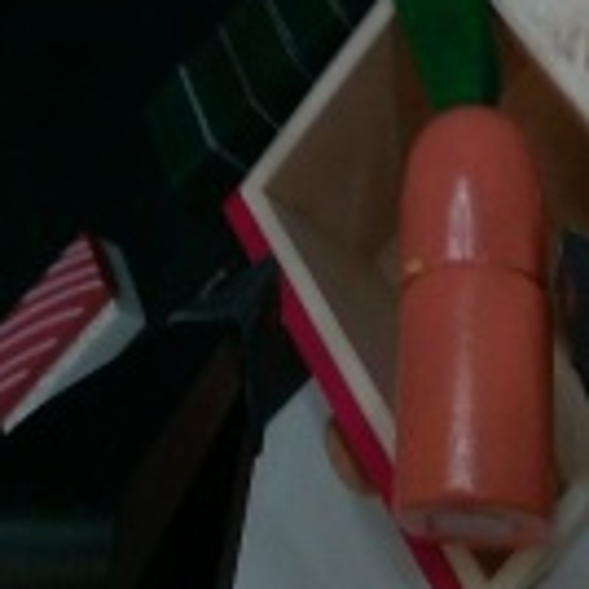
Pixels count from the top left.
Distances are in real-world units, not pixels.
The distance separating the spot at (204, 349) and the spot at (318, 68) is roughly 194 millimeters.
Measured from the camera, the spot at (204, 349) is 107 millimeters away.
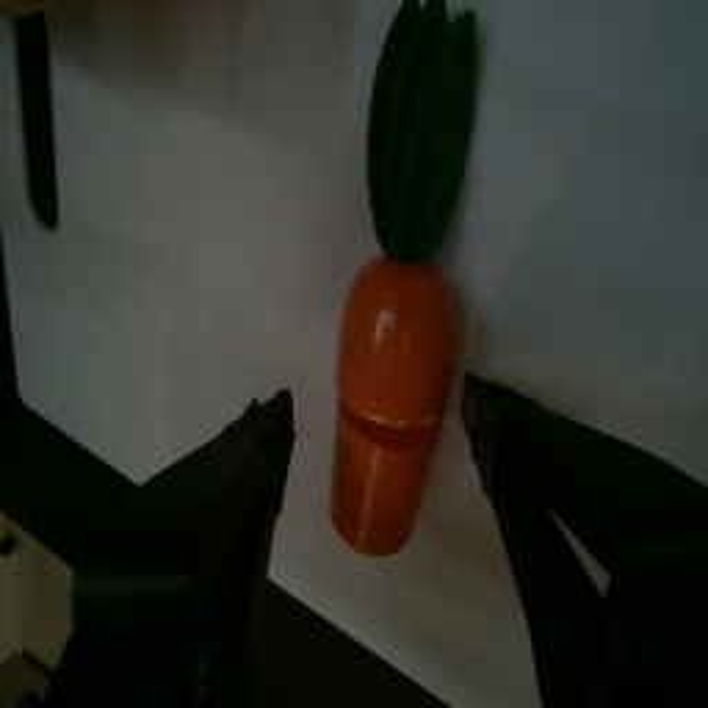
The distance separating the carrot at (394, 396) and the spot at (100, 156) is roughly 167 millimeters.
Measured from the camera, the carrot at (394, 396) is 137 millimeters away.
